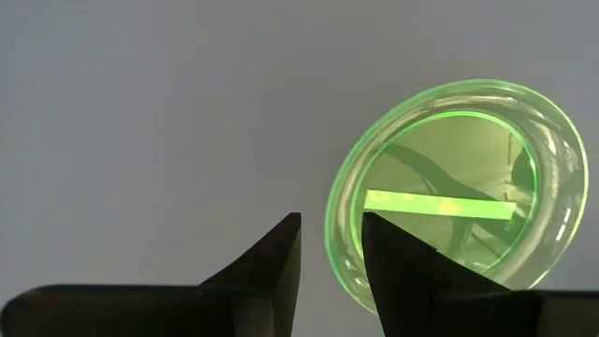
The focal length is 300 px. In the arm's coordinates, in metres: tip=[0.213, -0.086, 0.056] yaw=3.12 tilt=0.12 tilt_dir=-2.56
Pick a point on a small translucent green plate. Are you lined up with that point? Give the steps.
Small translucent green plate: at (449, 187)
Going straight down, the gripper lands at: (307, 170)
Error right in the image ≈ 0.090 m
Error up in the image ≈ -0.014 m
Image right, in the arm's axes = (cos(yaw), sin(yaw)) = (cos(3.12), sin(3.12)) = (-1.000, 0.022)
Image up, in the arm's axes = (-sin(yaw), cos(yaw)) = (-0.022, -1.000)
Move = error right · image right + error up · image up = 0.090 · (-1.000, 0.022) + (-0.014) · (-0.022, -1.000) = (-0.090, 0.016) m
Goal = tip + move = (0.213, -0.086) + (-0.090, 0.016) = (0.123, -0.070) m
Distance to move = √((-0.090)² + 0.016²) = 0.091 m
Lined up (within 0.02 m)? 0.091 ≥ 0.02, so no
